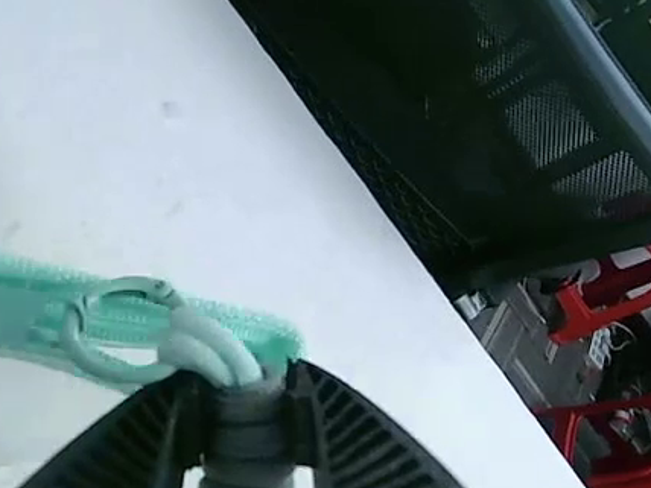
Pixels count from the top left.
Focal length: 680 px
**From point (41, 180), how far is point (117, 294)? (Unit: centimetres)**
28.5 cm

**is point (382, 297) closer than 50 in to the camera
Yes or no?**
Yes

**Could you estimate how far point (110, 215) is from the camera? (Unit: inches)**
16.3 in

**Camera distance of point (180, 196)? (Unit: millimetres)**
458 mm

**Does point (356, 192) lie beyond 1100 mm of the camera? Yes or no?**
No

